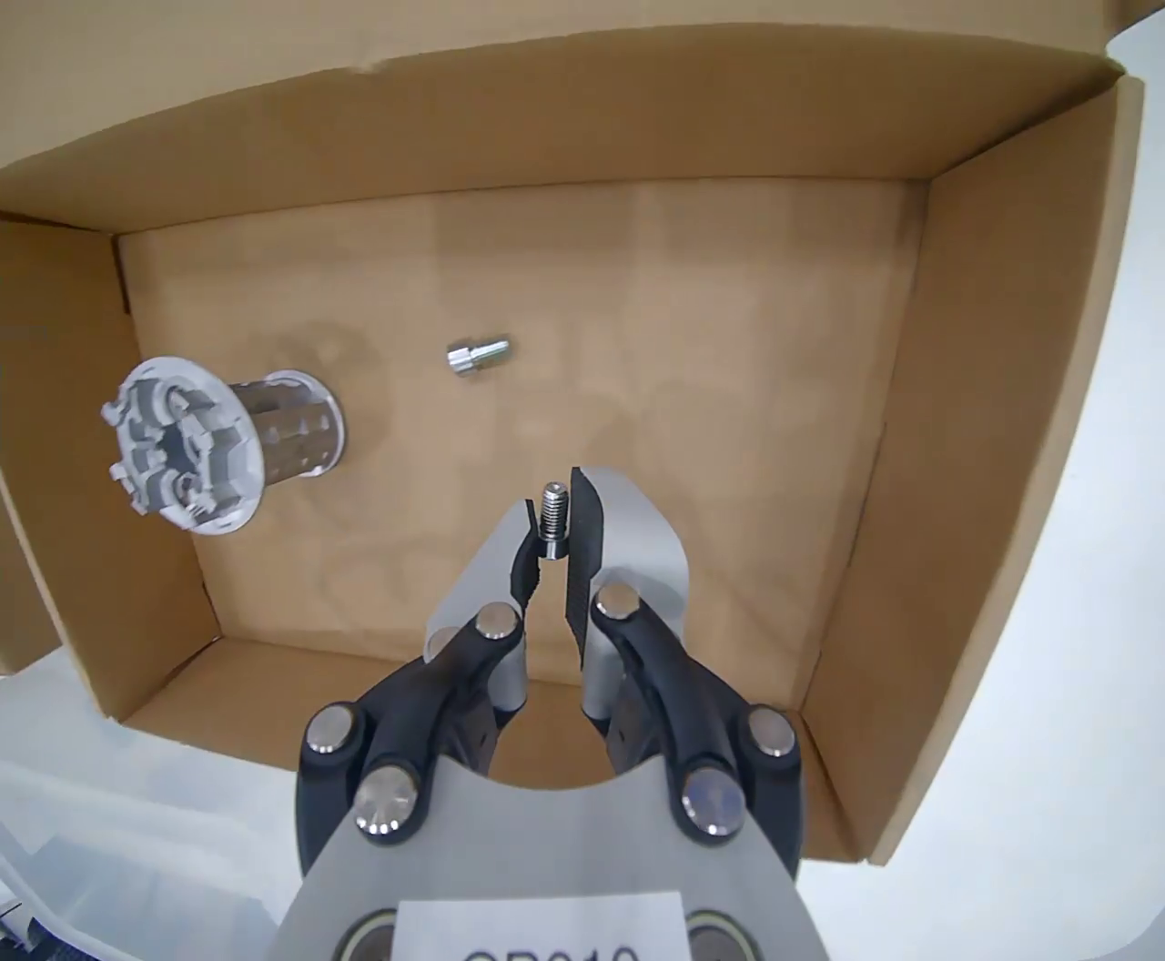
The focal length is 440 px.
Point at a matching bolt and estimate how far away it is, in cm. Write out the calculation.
Pixel: (475, 355)
Edge pixels: (448, 361), (509, 352)
Span in pixels = √((509 − 448)² + (361 − 352)²) = 62 px
Real span ≈ 2.3 cm
Distance from the camera = focal length × real span / span in pixels = 440 × 2.3 / 62 = 16.3 cm
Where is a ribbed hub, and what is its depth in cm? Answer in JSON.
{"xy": [220, 446], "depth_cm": 13.5}
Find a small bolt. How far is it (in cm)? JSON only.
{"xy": [551, 526], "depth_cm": 11.4}
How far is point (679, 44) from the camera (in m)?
0.08
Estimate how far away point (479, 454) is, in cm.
18.5
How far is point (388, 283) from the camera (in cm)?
17.1
